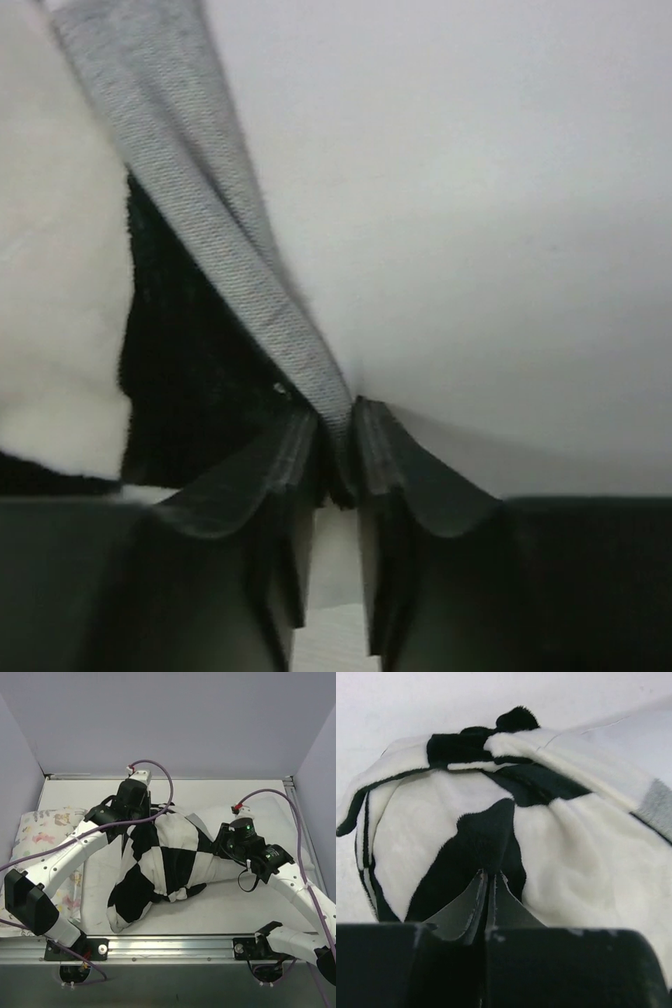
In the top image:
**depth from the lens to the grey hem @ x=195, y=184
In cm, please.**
~14.2 centimetres

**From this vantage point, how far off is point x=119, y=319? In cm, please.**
~14.9 centimetres

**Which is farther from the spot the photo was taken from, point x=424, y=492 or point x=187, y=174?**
point x=187, y=174

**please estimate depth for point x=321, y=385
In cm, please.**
~13.8 centimetres

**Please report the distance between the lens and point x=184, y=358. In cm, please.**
~14.5 centimetres

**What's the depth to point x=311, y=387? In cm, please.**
~13.7 centimetres

